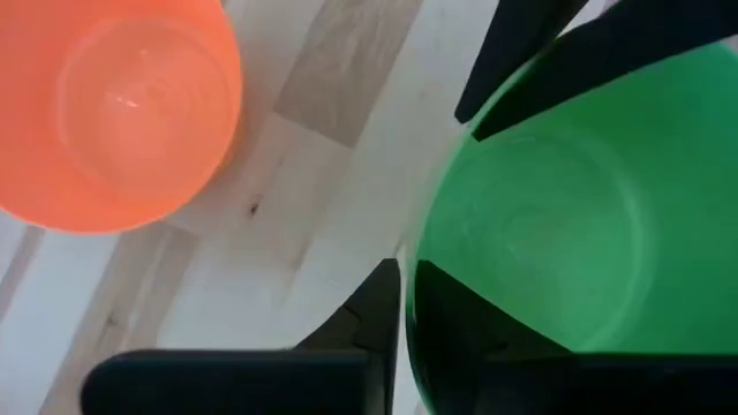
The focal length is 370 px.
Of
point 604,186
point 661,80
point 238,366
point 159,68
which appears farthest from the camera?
point 159,68

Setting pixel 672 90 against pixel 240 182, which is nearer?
pixel 672 90

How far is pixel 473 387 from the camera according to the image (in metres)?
0.06

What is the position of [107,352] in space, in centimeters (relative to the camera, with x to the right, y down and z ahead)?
(-13.3, 7.1, 18.7)

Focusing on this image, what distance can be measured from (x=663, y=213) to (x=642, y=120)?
0.04 meters

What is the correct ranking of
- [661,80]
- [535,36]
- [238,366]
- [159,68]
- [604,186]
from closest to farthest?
[238,366] < [535,36] < [661,80] < [604,186] < [159,68]

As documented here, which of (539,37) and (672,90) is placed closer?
(539,37)

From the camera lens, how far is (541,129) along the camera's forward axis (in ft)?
0.42

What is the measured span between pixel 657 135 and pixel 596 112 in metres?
0.02

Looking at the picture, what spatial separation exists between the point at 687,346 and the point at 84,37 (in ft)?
0.93

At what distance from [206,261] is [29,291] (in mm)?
89

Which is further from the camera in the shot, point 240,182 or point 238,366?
point 240,182

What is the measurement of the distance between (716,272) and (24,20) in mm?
286

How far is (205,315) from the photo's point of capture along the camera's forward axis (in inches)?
7.38

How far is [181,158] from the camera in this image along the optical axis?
0.18 metres

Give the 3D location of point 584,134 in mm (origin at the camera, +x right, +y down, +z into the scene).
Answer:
(73, -26, 127)

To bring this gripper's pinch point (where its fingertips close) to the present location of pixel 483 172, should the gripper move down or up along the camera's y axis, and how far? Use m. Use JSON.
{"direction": "up", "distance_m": 0.032}

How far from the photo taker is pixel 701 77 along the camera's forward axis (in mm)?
106

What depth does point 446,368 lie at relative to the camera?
7.5 centimetres

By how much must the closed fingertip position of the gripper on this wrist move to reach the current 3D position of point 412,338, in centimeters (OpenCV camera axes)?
(-0.1, 1.2, -2.0)

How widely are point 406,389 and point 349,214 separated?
0.09 m

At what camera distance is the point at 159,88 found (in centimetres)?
18.1

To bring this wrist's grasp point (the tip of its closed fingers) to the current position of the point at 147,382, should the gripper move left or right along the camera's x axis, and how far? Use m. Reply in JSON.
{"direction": "left", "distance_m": 0.032}

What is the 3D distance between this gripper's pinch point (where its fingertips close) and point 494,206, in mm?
43

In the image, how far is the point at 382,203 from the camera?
7.42 inches

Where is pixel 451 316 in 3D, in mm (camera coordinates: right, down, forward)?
(15, 20, 72)

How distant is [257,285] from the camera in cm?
18.8
